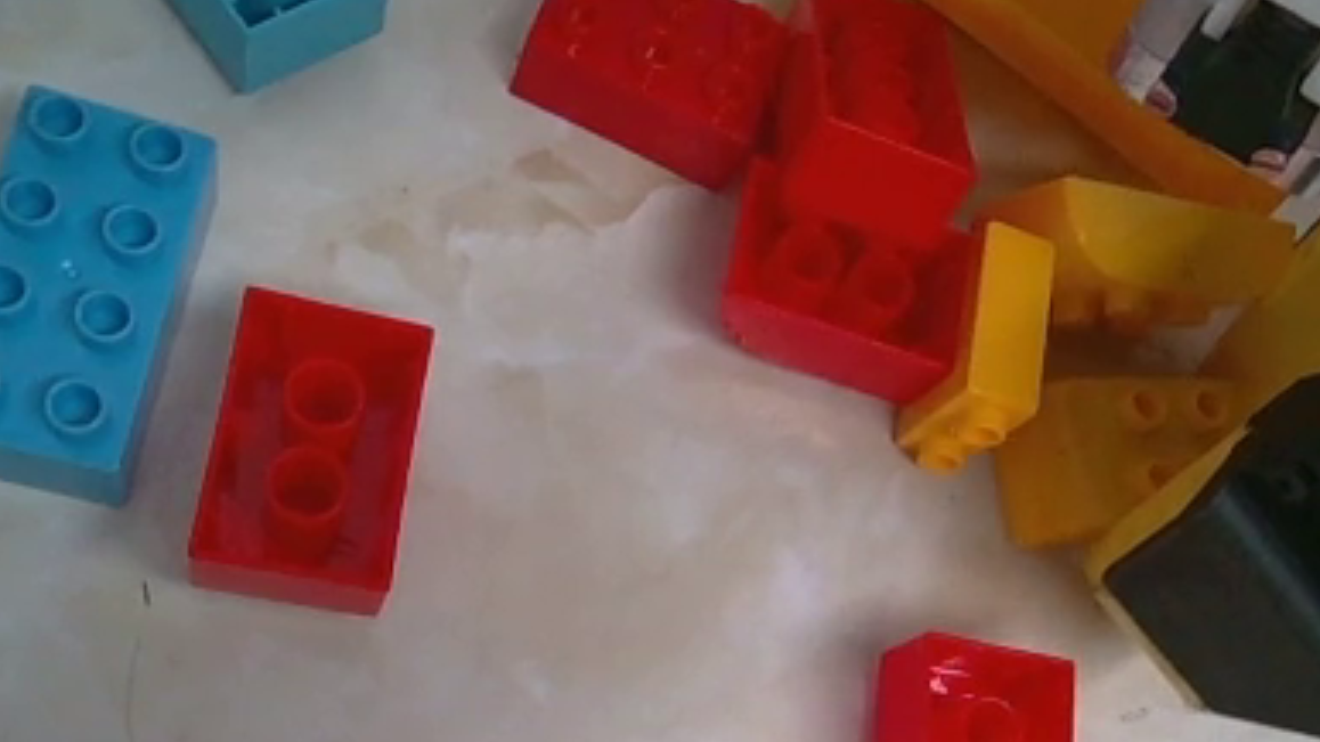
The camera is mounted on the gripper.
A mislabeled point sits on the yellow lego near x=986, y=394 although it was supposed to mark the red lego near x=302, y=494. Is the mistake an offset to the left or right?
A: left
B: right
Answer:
B
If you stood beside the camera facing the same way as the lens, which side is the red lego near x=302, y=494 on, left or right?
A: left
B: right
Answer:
A
